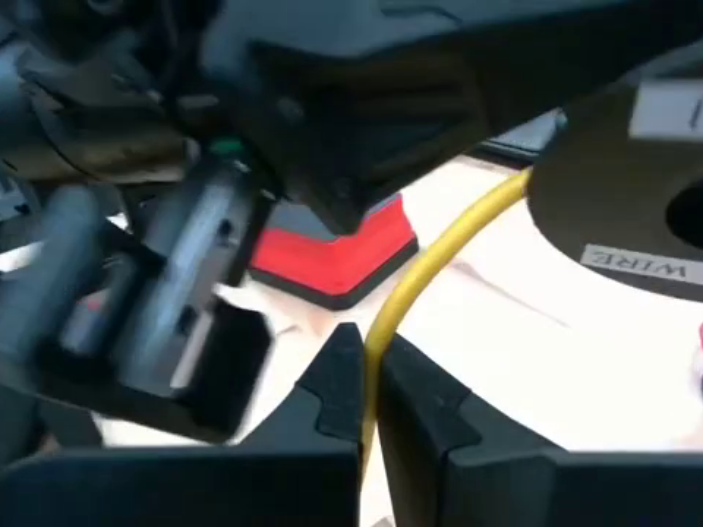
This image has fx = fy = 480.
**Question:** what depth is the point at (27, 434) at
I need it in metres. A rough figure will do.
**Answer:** 0.27 m

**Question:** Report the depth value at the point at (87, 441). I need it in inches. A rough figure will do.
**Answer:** 10 in

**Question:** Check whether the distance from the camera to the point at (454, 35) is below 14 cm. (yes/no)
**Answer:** yes

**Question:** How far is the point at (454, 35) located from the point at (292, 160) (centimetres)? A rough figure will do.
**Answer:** 4 cm

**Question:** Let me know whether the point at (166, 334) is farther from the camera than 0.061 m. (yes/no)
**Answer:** yes

